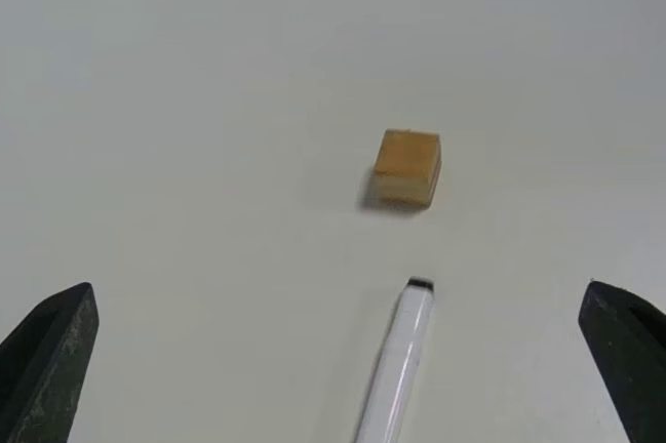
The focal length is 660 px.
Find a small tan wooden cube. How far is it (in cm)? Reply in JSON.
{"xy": [404, 179], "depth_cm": 30.2}
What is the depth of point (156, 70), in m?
0.379
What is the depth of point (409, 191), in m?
0.309
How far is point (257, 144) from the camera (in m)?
0.349
